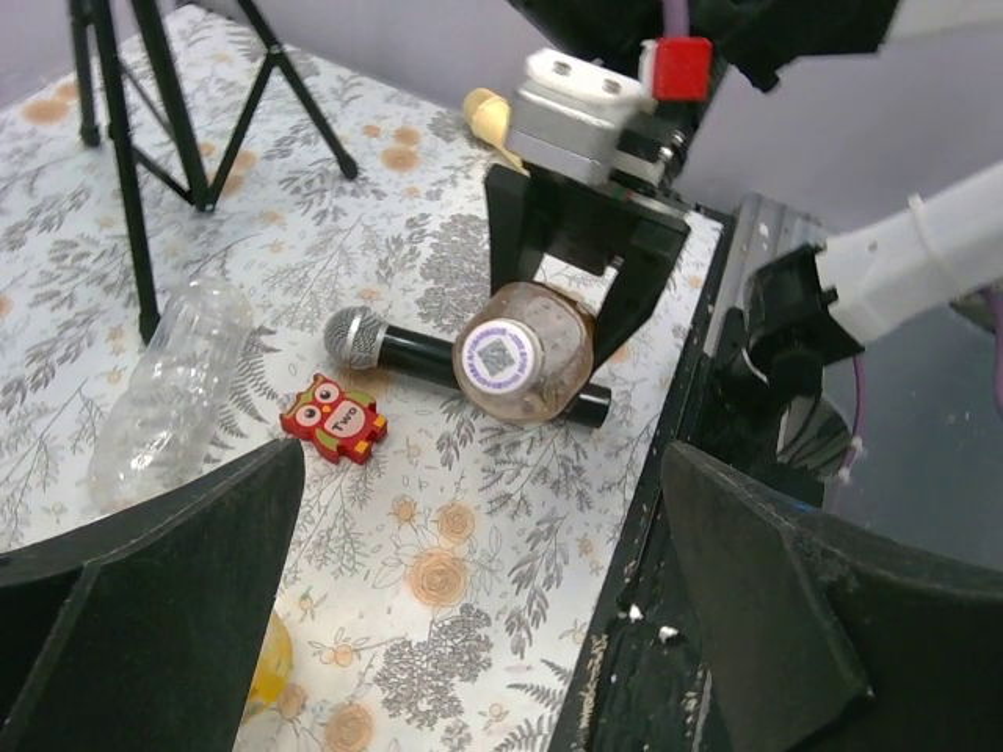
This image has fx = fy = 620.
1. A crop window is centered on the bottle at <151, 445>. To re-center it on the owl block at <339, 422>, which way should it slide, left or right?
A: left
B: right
B
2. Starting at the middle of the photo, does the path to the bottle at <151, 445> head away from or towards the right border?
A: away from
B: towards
A
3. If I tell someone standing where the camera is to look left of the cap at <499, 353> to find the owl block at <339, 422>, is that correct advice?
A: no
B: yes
B
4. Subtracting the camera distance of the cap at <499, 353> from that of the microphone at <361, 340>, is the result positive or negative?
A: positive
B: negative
A
